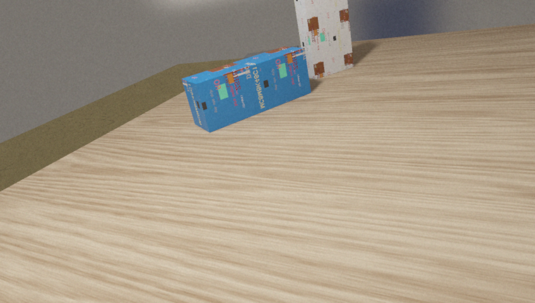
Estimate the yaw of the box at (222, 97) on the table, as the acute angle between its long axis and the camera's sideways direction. 32°.
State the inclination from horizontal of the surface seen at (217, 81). 90°.
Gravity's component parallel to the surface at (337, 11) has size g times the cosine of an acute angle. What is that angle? 0°.
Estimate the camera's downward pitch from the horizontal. 25°.
